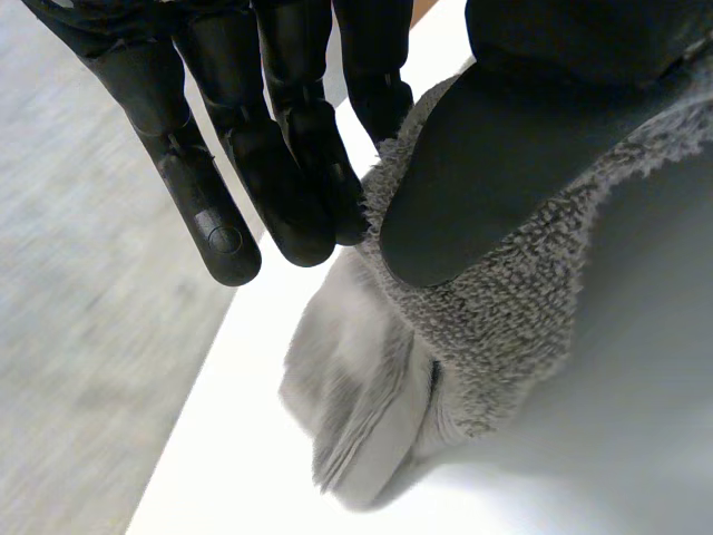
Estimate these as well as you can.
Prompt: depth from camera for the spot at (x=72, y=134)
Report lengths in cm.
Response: 63.4 cm

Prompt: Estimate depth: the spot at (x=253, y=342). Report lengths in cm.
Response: 50.0 cm

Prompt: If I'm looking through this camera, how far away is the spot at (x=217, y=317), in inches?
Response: 26.5 in

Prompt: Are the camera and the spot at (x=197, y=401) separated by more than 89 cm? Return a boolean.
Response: False

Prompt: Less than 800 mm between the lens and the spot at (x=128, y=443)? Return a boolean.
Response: True

